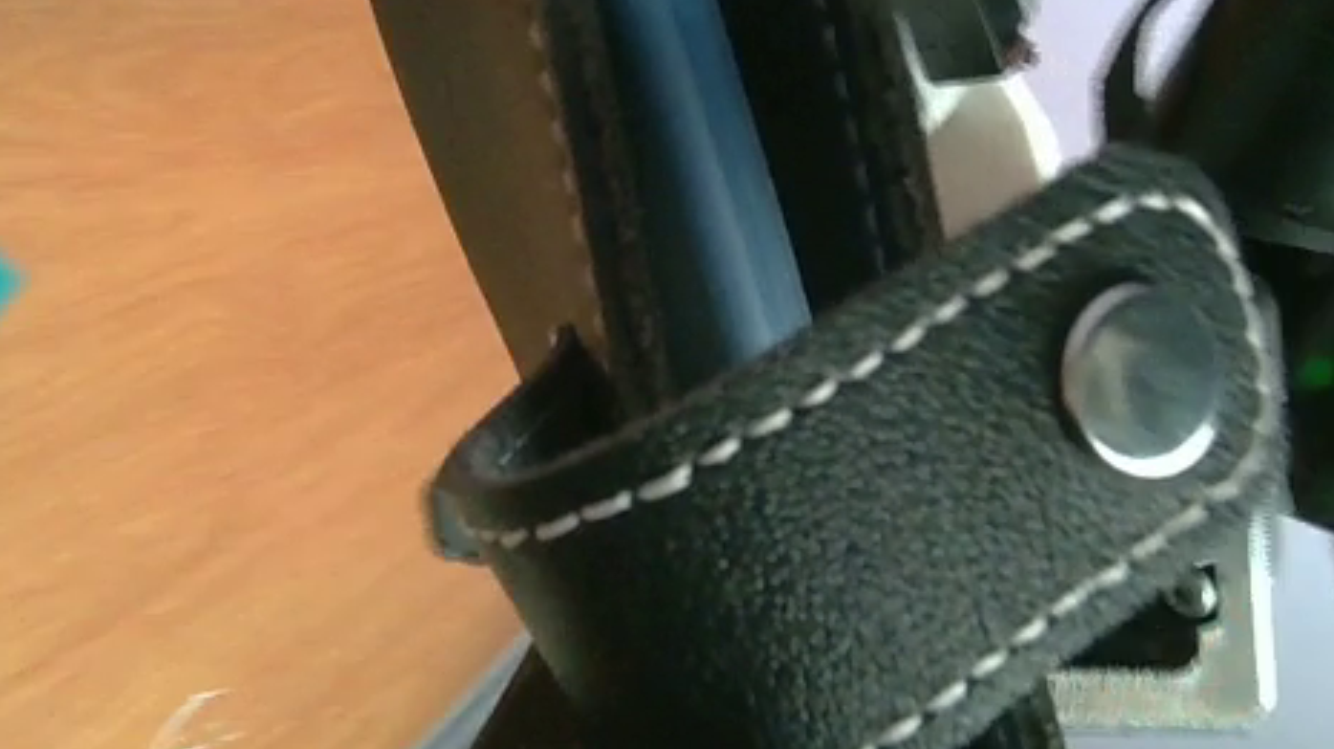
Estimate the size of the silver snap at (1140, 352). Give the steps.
Real size: about 1.0 cm
Edges: (1140, 285), (1140, 477)
Size in pixels = 477 - 285 = 192 px
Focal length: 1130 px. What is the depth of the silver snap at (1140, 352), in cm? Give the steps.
Depth = focal length * real size / size in pixels = 1130 * 1.0 / 192 = 5.9 cm
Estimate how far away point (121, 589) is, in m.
0.433
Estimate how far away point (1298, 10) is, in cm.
21.9
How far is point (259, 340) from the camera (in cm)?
52.5
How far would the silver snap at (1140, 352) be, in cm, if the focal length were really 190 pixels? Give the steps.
Depth = focal length * real size / size in pixels = 190 * 1.0 / 192 = 1.0 cm
